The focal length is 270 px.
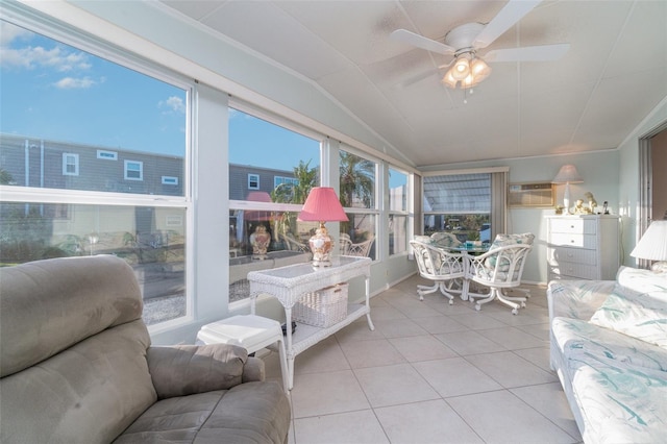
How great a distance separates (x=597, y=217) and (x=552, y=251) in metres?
0.79

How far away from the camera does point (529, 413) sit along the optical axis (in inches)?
63.0

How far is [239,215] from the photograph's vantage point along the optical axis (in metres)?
2.21

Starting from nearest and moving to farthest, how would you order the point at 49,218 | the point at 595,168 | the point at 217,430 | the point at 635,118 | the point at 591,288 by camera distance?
the point at 217,430
the point at 49,218
the point at 591,288
the point at 635,118
the point at 595,168

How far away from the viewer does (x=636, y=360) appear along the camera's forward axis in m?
1.35

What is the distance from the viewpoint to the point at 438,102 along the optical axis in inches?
122

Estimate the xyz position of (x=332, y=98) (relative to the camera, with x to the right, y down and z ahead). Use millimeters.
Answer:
(-6, -1395, 3053)

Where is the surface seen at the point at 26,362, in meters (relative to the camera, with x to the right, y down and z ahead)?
(-0.96, 0.44, 0.84)

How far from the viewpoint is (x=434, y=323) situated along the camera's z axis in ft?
9.77

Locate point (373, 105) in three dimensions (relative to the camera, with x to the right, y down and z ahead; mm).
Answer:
(475, -1375, 3197)

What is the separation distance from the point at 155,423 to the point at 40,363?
429 mm

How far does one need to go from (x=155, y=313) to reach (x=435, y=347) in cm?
224

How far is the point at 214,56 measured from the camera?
1915 millimetres

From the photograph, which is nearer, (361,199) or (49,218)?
(49,218)

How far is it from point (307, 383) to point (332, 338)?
75cm

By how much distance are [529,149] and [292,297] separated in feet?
15.4

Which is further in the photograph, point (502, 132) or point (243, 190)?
point (502, 132)

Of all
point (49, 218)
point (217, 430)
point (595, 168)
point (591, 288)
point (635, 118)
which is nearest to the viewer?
point (217, 430)

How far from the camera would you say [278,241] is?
103 inches

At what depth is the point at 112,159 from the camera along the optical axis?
60.6 inches

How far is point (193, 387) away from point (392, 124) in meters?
3.59

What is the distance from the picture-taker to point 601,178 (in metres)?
4.29

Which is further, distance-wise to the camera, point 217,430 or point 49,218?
point 49,218
